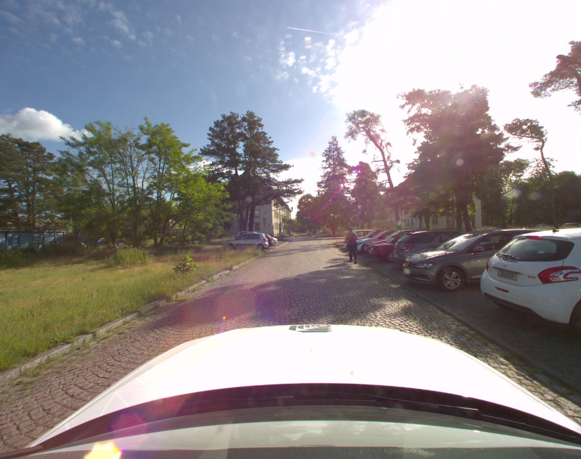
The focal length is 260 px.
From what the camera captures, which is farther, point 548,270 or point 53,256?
point 53,256

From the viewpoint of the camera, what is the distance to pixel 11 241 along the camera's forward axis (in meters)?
16.9

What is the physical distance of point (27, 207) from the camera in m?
50.3

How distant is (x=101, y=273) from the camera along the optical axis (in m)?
10.8

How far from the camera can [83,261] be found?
14.9 m

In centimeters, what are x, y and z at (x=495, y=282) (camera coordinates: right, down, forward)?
(350, 89, 417)

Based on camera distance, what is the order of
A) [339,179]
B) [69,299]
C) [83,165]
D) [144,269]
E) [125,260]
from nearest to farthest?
[69,299]
[144,269]
[125,260]
[83,165]
[339,179]

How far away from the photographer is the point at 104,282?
8.44m

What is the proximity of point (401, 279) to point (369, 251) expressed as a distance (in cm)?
684

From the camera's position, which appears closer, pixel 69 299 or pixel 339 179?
pixel 69 299

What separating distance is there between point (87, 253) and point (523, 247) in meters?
20.1

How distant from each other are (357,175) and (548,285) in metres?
58.7

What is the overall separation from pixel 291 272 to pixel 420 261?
176 inches

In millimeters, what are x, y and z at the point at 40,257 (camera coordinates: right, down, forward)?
(-14824, 1626, 16437)

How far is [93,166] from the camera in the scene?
754 inches

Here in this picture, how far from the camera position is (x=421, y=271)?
6.30 metres

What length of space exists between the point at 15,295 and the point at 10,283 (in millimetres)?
2824

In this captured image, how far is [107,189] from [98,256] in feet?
24.3

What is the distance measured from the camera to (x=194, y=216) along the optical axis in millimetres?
21587

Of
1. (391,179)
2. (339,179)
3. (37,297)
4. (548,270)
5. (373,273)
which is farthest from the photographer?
(339,179)

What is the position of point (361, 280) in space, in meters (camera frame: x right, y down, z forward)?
(2.16, 1.50, 7.63)

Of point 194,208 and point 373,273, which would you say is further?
point 194,208

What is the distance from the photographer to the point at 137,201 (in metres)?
19.0
